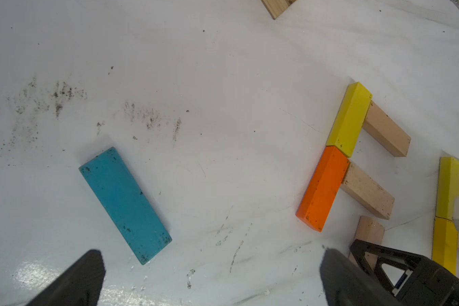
[request] 0.1 meters forward along the gripper axis — would that still leave it short of the teal-blue plank seen at (x=124, y=206)? Answer yes or no.
[reply] No.
[request] Operator check: the teal-blue plank seen at (x=124, y=206) left or right of TCP?
[reply] It's left for the teal-blue plank seen at (x=124, y=206).
